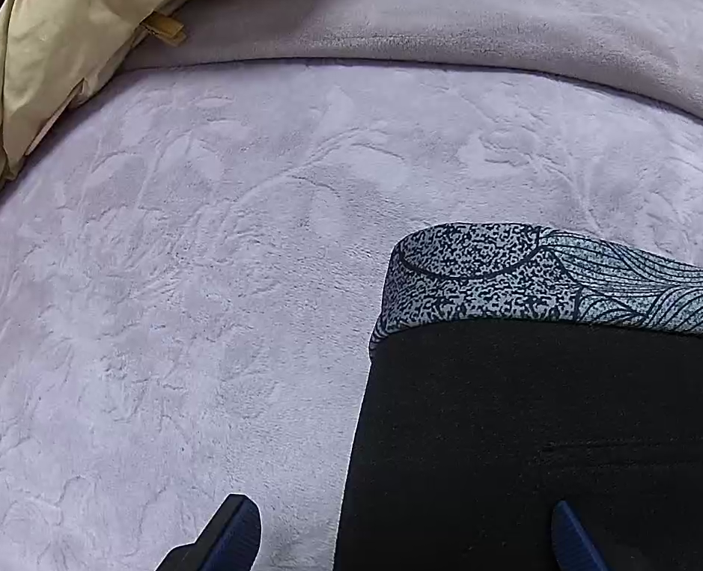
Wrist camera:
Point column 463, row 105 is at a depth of 234 mm.
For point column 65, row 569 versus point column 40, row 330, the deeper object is point column 40, row 330.
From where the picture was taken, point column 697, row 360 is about 124 mm away.
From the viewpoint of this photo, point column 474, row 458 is 119 mm away.
